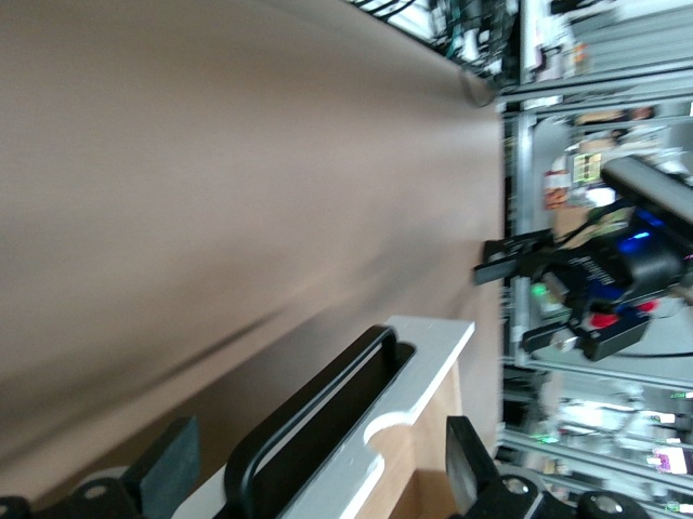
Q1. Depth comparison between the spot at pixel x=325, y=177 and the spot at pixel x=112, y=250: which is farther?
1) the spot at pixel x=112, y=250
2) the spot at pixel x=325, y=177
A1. 2) the spot at pixel x=325, y=177

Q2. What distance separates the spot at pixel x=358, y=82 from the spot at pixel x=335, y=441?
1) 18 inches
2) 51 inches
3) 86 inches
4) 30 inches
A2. 1) 18 inches

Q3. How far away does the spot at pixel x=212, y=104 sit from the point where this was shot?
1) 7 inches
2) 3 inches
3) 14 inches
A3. 3) 14 inches

